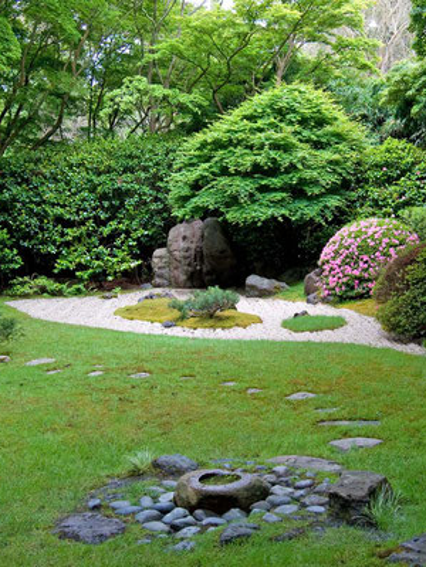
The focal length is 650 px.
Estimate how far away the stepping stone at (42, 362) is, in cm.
737.1
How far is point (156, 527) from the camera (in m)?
3.176
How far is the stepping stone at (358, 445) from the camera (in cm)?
448.8
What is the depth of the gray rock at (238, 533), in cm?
305.5
